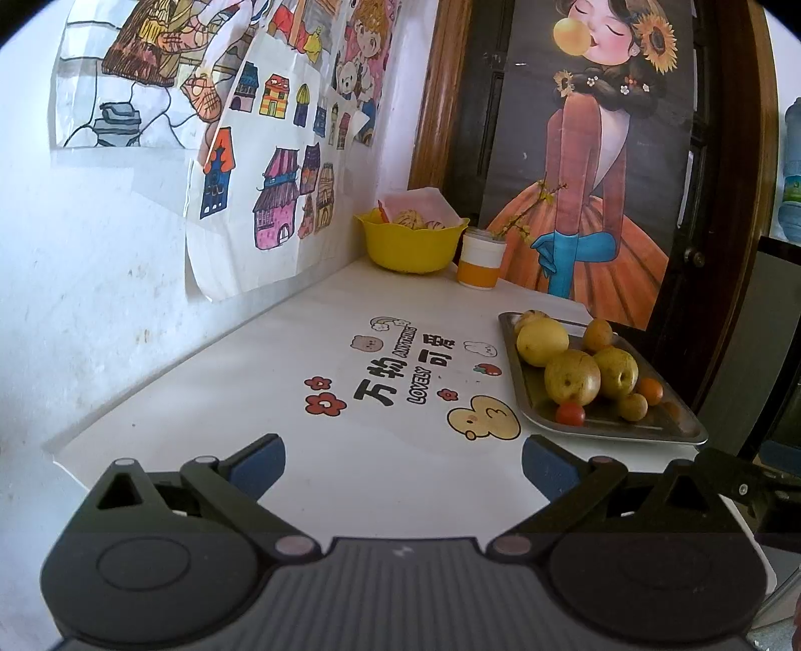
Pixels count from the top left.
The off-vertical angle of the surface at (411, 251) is 24°.
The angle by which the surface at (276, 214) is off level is 89°.
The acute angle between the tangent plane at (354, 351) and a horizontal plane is 0°.
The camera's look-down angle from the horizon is 21°.
